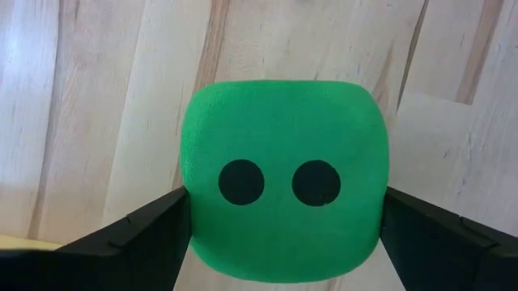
move to the green die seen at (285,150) in tool frame	2 millimeters left, 22 millimeters up, 9 millimeters back
